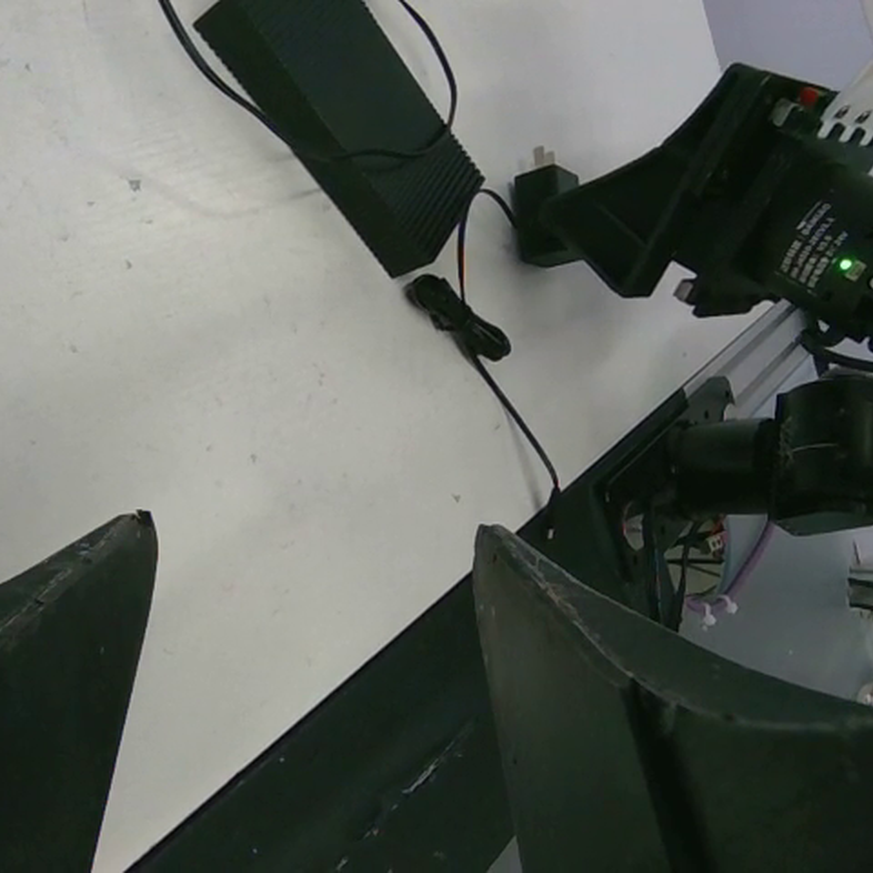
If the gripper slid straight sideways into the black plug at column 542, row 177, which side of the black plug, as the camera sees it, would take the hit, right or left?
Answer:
Left
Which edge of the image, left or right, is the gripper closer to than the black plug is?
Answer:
Left
